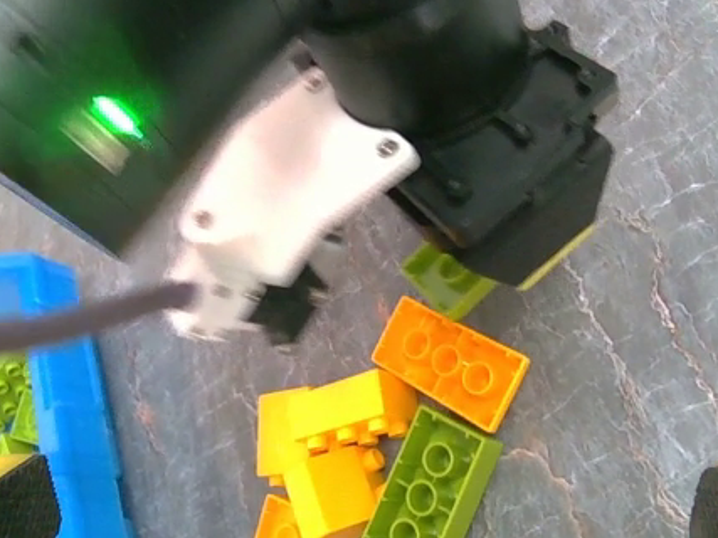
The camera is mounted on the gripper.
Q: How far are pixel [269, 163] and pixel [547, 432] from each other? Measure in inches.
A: 6.2
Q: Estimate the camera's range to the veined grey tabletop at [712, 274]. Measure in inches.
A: 9.6
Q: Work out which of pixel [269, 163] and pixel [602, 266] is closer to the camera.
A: pixel [269, 163]
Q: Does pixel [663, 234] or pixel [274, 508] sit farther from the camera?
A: pixel [274, 508]
